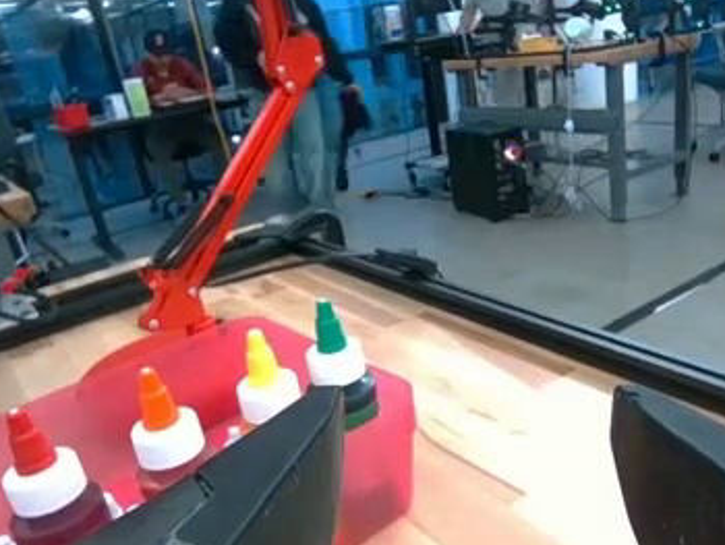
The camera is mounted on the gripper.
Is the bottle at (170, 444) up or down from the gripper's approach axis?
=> Down.
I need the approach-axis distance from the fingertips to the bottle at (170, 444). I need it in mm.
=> 142 mm.
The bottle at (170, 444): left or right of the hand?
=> Left.
